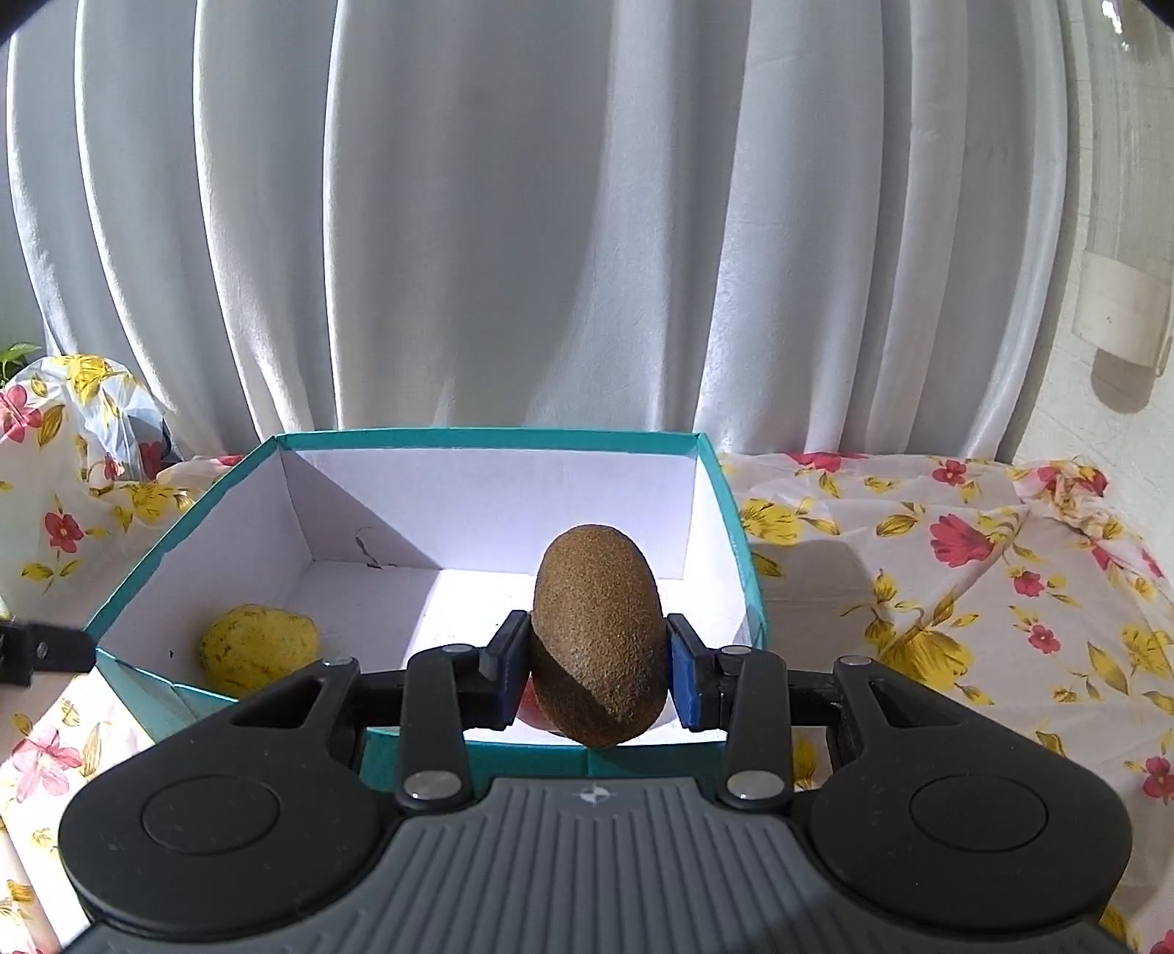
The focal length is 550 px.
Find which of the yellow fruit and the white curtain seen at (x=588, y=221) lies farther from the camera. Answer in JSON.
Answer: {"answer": "white curtain"}
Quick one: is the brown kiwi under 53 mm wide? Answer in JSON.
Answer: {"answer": true}
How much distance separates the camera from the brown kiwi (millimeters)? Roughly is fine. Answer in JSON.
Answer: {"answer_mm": 115}
